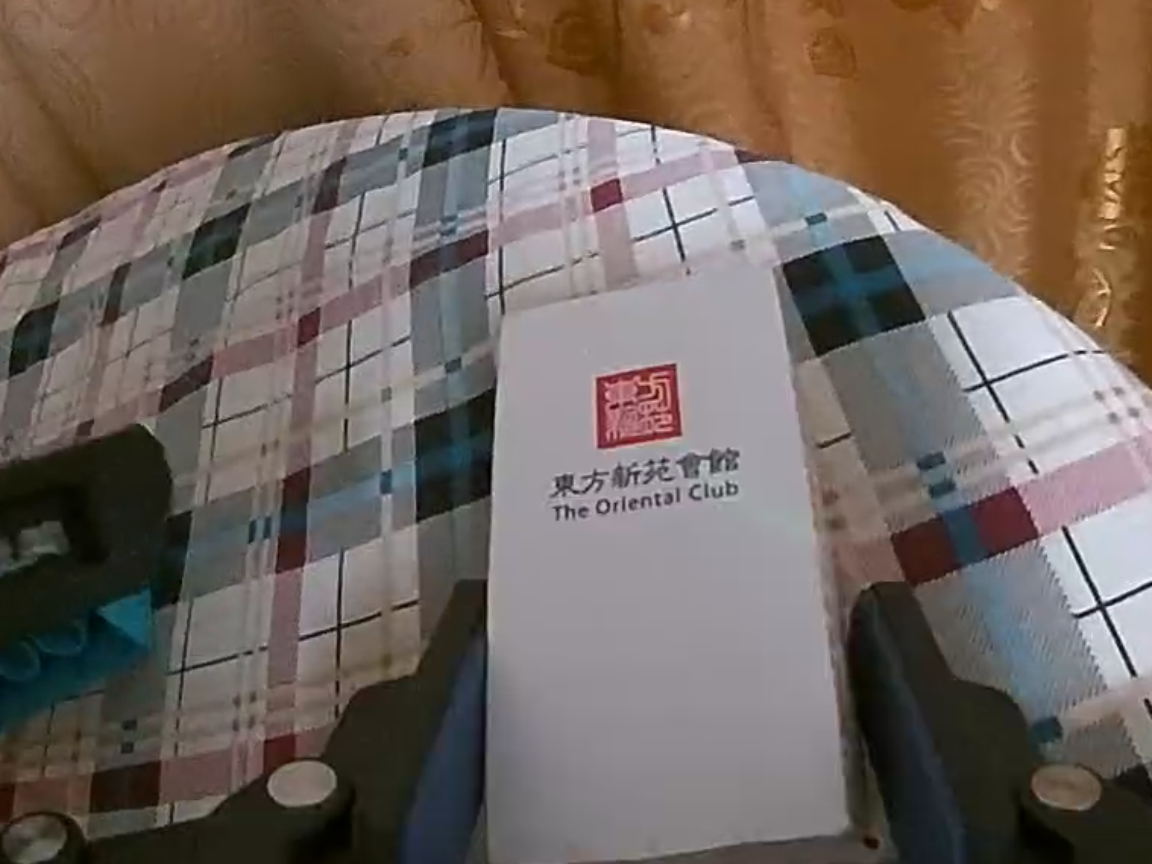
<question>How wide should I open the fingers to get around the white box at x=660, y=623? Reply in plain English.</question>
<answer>Approximately 4.0 cm.</answer>
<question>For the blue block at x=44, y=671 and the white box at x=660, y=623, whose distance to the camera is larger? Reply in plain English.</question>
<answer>I'd go with the blue block.</answer>
